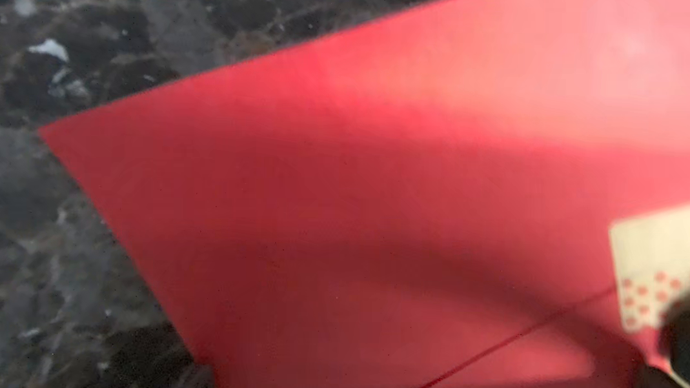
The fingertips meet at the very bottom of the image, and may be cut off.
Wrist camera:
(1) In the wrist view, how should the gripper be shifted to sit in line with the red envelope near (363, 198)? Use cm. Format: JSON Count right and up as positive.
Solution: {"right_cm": -1.0, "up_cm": 3.8}
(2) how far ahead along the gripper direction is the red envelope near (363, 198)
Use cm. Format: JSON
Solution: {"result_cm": 1.2}
